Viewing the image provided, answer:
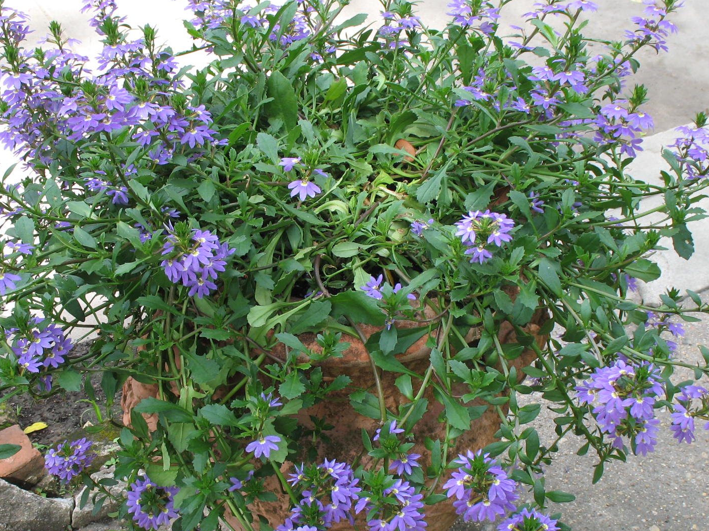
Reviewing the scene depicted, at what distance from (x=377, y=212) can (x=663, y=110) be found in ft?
10.8

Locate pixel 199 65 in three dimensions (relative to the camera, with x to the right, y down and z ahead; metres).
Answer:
(-0.85, -1.10, 4.52)

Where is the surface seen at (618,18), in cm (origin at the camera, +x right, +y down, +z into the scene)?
(156, -145, 496)

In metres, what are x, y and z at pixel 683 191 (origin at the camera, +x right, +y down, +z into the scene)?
(0.56, -0.13, 1.42)

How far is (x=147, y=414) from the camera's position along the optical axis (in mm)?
1406

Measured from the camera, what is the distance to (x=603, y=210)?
4.66 ft

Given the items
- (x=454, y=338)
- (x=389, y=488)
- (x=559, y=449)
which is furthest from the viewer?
(x=559, y=449)

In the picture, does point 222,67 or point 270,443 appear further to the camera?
point 222,67

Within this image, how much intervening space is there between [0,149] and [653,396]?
10.9 ft

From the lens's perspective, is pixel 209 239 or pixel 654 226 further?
pixel 654 226

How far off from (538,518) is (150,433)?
0.67 m

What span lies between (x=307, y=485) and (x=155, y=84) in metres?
0.72

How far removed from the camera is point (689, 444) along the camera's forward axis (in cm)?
261

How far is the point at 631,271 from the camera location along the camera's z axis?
4.52ft

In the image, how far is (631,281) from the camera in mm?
2820

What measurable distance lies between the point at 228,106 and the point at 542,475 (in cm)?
95

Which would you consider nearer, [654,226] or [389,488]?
[389,488]

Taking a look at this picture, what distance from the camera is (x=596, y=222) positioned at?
141cm

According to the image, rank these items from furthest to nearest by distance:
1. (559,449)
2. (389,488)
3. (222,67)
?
(559,449) → (222,67) → (389,488)

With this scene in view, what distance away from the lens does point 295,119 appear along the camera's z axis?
1.46 m

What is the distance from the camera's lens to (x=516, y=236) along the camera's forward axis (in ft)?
4.43

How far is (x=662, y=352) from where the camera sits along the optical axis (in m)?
1.20

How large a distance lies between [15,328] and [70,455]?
40 cm
